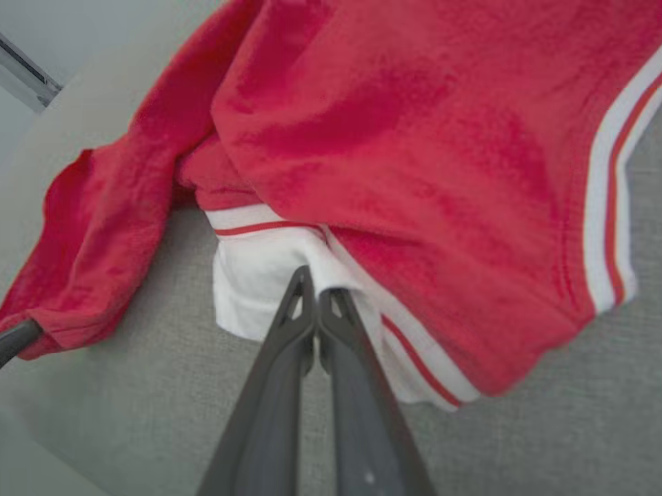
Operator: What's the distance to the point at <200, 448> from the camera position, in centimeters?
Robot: Around 16.3 cm.
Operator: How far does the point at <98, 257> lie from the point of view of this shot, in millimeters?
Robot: The camera is 195 mm from the point at <98, 257>.
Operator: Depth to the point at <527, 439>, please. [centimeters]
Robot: Somewhere near 12.1 cm.
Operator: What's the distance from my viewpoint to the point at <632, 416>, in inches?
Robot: 4.5 in from the camera.
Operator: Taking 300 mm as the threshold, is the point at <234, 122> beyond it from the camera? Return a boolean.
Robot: False
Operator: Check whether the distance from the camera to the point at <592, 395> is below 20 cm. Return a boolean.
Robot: True
